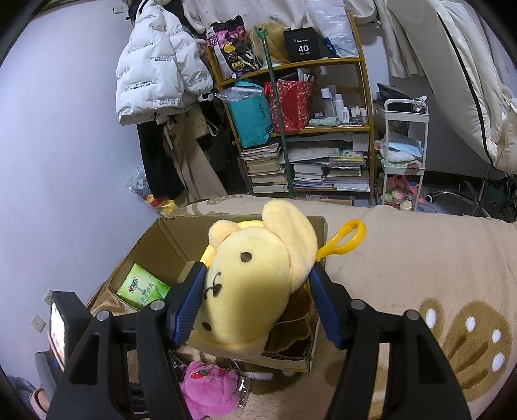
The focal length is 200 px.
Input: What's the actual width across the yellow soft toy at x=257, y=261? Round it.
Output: 5 cm.
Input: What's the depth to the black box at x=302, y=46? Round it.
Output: 60 cm.
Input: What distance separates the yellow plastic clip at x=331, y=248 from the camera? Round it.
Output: 13 cm.
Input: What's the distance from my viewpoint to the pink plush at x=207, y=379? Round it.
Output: 14 cm.
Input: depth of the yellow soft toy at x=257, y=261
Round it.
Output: 10 cm.
